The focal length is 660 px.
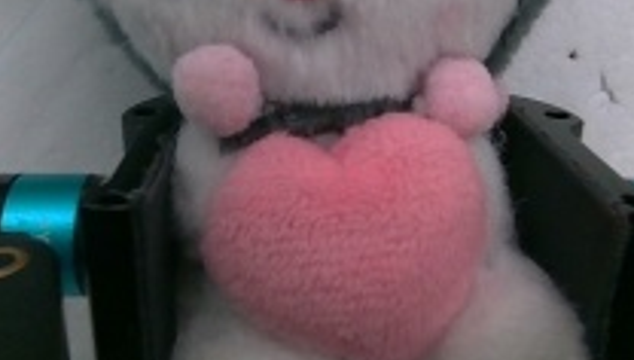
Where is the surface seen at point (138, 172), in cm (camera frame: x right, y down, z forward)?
(-2.0, -0.1, 7.2)

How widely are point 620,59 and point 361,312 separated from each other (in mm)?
92

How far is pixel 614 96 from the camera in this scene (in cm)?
12.4

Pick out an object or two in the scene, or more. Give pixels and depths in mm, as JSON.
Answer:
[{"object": "plush toy", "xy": [327, 99], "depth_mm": 64}]

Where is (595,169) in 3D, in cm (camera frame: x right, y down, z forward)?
(3.2, -0.1, 7.8)

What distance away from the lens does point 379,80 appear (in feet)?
0.209

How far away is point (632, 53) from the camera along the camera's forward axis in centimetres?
12.5

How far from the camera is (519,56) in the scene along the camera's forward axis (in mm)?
122

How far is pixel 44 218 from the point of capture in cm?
7.3

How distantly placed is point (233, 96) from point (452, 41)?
0.073 feet

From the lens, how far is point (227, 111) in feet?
0.200

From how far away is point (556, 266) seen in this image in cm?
8.0

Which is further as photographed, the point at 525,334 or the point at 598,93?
the point at 598,93

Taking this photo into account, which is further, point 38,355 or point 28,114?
point 28,114

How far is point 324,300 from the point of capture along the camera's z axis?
0.057 m
